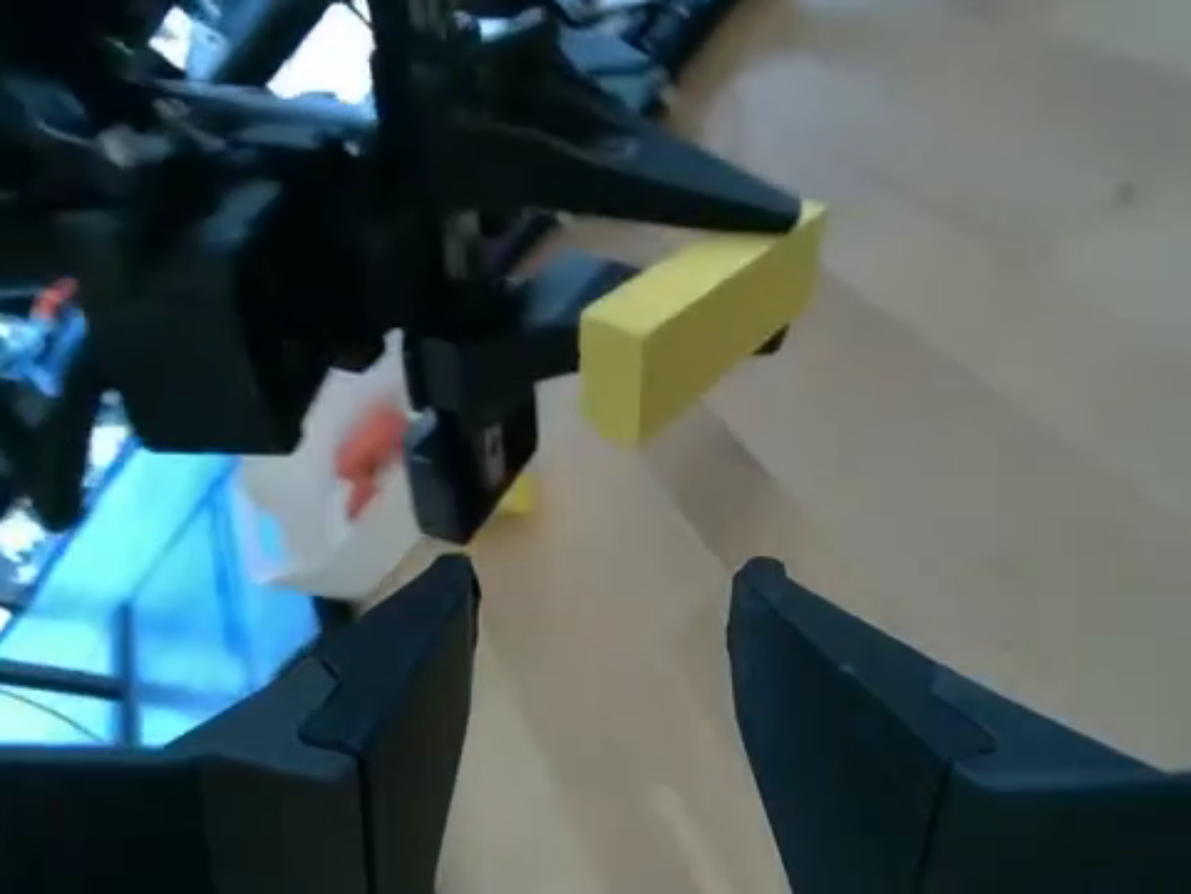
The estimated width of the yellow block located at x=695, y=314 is 2.6 cm.
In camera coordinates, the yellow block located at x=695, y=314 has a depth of 15.4 cm.
